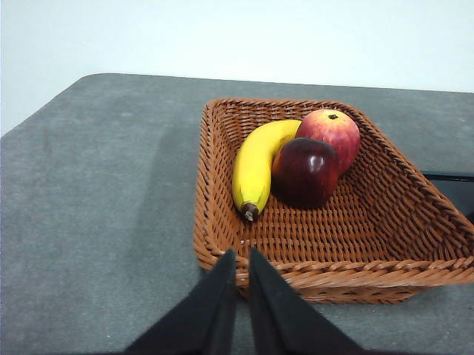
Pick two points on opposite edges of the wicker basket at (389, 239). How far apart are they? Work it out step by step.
Actual span ~ 19.3 cm
Edges: (196, 197), (453, 205)
Apparent span = sqrt((453 - 196)**2 + (205 - 197)**2) = 257 px
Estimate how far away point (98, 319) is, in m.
0.233
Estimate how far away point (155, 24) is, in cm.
66.5
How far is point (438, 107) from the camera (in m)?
0.655
